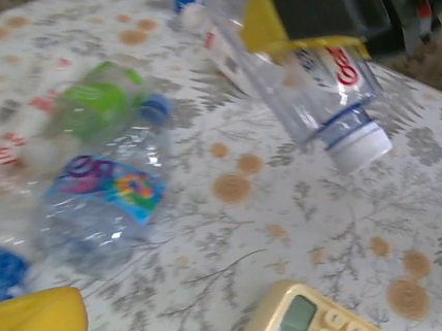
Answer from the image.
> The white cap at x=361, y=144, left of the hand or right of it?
right
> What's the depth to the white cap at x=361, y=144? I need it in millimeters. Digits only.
206
